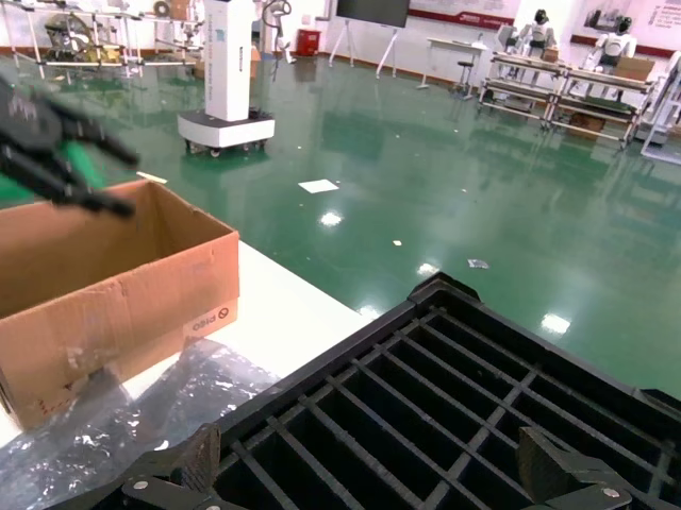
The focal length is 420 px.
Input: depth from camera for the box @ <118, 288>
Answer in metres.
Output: 0.48 m
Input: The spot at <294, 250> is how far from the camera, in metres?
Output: 2.25 m
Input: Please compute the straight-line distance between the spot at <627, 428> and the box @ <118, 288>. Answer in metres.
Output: 0.58 m
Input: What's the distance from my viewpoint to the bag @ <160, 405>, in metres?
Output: 0.49 m
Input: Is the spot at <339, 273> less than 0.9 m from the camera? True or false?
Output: false
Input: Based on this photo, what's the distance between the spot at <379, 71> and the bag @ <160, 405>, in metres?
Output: 7.65 m
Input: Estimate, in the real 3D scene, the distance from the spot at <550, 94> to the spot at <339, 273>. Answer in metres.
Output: 4.91 m
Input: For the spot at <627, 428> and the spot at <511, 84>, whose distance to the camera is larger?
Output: the spot at <511, 84>
